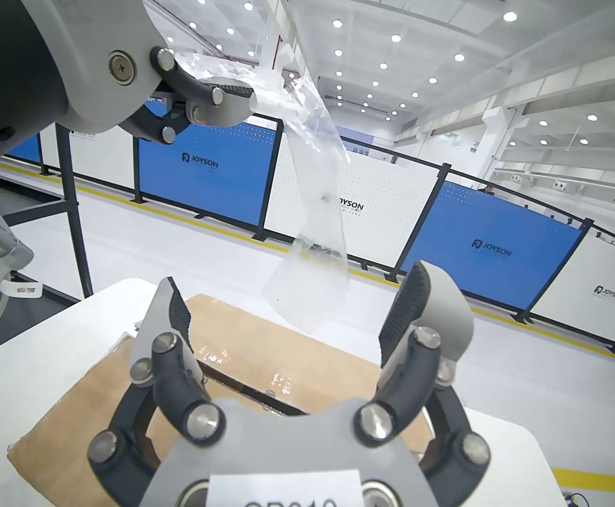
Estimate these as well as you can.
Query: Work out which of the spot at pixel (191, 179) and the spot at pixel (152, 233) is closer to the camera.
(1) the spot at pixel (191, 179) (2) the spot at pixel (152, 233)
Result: 2
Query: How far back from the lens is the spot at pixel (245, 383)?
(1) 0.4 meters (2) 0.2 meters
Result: 2
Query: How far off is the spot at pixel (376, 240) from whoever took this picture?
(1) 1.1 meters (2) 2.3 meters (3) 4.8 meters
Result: 2
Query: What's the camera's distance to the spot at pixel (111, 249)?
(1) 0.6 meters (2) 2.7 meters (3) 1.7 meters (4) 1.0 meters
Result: 3
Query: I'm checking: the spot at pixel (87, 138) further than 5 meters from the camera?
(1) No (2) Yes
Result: 1
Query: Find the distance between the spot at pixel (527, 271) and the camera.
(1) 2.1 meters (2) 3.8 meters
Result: 1
